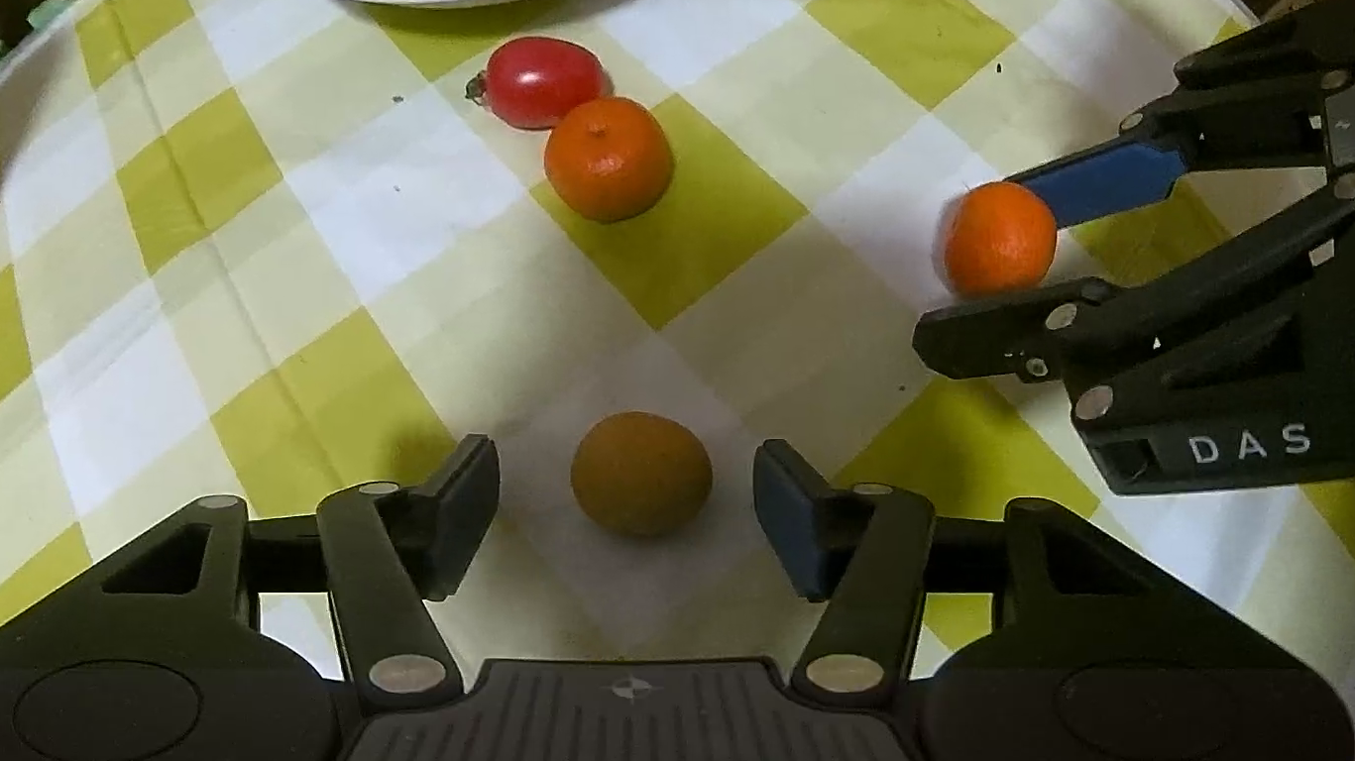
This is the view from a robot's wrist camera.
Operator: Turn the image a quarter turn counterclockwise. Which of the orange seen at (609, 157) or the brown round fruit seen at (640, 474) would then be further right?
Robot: the brown round fruit
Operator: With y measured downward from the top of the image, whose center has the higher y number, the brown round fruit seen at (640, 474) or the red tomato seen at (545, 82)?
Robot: the brown round fruit
